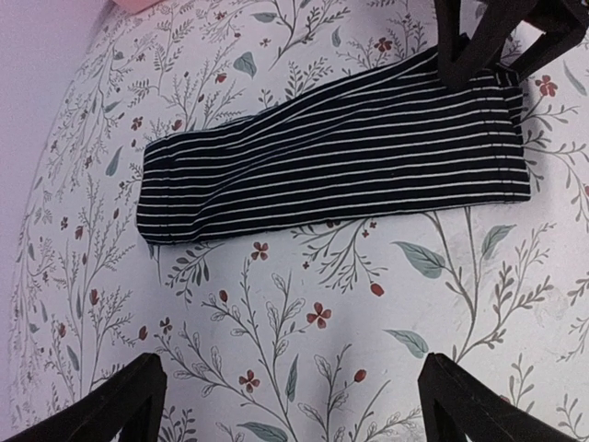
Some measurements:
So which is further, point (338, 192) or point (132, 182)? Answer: Point (132, 182).
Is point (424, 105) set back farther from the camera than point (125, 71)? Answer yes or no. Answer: No.
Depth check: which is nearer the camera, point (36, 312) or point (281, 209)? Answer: Point (281, 209).
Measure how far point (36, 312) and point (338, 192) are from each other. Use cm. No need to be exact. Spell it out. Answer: Thirty-seven centimetres.
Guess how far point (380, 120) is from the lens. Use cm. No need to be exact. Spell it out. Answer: Eighteen centimetres.
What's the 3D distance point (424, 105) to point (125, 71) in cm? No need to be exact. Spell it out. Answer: Thirty-four centimetres.
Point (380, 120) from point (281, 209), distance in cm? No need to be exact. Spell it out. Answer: Eight centimetres.
